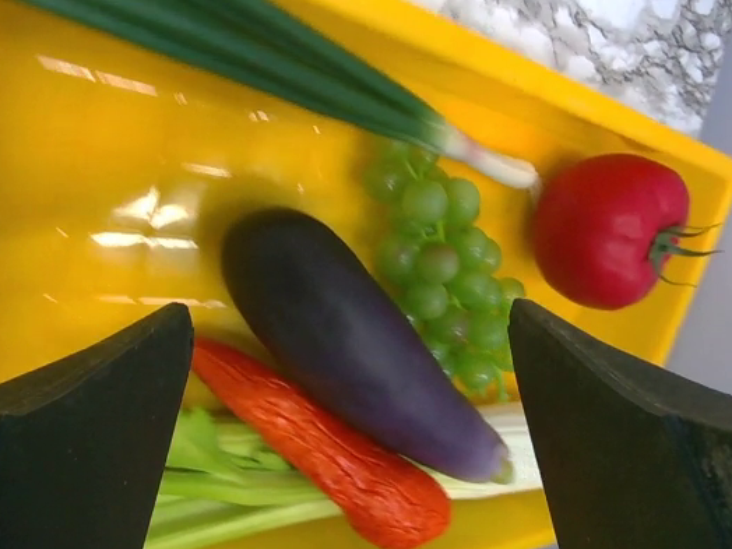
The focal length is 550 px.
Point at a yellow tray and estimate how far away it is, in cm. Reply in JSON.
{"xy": [90, 161], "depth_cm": 18.3}
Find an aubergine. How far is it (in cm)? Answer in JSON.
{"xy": [303, 292], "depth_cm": 19.4}
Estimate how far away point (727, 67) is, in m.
0.387
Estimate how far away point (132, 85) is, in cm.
18.2
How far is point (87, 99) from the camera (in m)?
0.177
